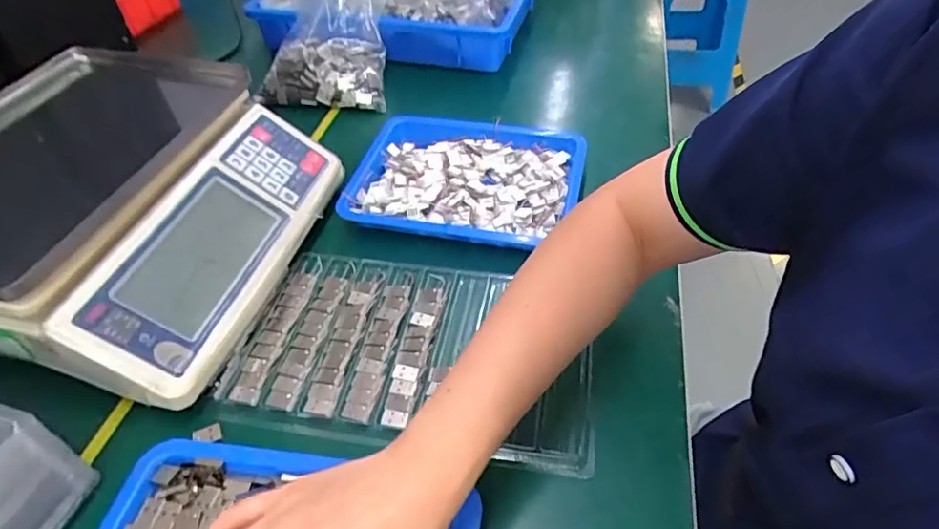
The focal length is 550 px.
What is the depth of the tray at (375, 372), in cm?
42.6
